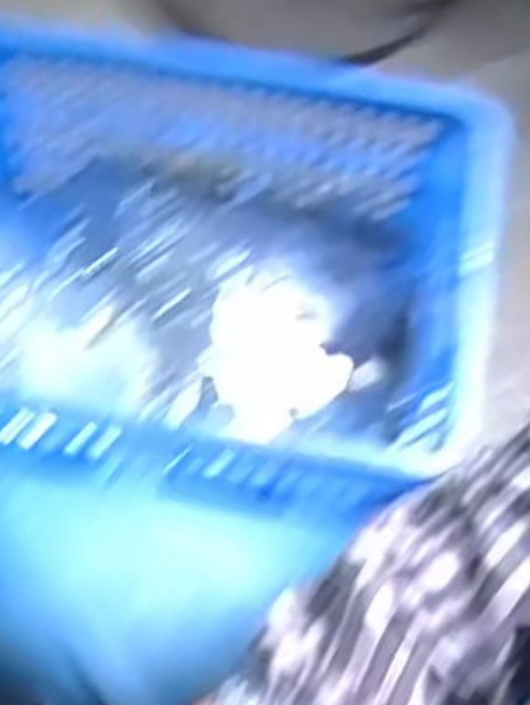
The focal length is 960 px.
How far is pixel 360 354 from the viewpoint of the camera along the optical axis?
3.051ft

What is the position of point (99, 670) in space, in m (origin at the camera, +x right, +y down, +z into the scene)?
(-0.078, 0.151, 0.437)

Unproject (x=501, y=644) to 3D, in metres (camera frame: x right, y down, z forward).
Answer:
(0.084, 0.104, 0.343)

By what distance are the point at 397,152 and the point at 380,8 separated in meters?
0.414

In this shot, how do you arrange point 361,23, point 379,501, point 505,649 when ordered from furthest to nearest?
point 361,23 → point 379,501 → point 505,649

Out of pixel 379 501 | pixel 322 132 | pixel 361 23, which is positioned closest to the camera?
pixel 379 501

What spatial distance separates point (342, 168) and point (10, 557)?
0.583m

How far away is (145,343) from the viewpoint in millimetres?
885

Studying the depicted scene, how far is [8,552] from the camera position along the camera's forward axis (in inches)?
17.89

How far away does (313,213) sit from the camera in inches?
38.54

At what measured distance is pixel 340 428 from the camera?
91.2cm

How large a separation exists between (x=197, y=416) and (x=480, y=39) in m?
0.635

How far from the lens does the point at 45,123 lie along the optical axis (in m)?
0.894

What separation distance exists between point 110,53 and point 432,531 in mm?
597

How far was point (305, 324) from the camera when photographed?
0.926 meters

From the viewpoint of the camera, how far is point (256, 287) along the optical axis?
906 millimetres

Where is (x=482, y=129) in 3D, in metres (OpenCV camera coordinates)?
(0.175, -0.180, 0.835)

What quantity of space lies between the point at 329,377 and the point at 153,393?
0.562ft

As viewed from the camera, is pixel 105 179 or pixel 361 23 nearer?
pixel 105 179

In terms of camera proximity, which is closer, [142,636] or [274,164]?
[142,636]

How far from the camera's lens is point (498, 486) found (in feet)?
1.220

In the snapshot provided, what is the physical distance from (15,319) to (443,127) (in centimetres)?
41.5

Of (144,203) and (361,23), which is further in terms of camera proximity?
(361,23)
